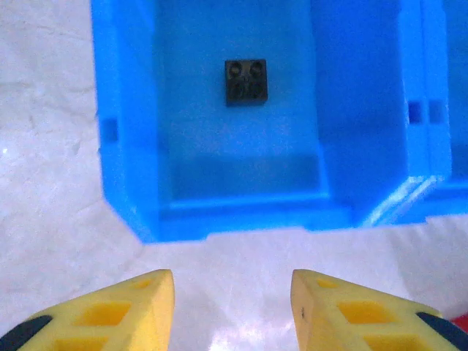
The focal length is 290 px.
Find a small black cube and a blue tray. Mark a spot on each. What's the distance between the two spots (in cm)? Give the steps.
Small black cube: at (246, 74), depth ≈ 22.2 cm
Blue tray: at (345, 145), depth ≈ 19.7 cm
Difference in the image plane ≈ 8.8 cm
Depth difference = 22.2 - 19.7 = 2.5 cm
Straight-line distance = √(difference in the image plane² + depth difference²) = √(8.8² + 2.5²) = 9.1 cm
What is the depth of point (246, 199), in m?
0.238
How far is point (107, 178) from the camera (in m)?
0.127
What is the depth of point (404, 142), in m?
0.137
